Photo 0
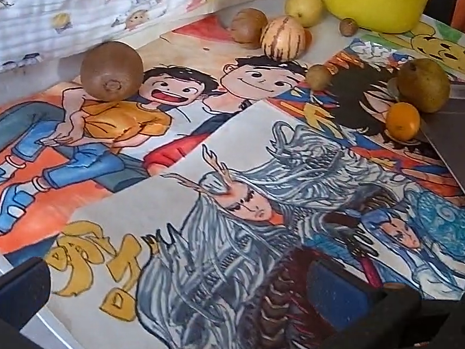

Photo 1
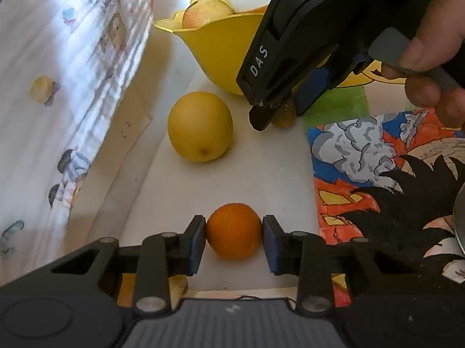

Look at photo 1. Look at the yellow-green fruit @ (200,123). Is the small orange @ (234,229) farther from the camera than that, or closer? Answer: Closer
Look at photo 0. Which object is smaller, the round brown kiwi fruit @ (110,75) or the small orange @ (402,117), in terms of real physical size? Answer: The small orange
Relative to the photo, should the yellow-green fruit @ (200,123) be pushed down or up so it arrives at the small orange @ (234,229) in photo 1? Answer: Down
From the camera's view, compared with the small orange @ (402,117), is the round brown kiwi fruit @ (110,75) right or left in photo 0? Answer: Left
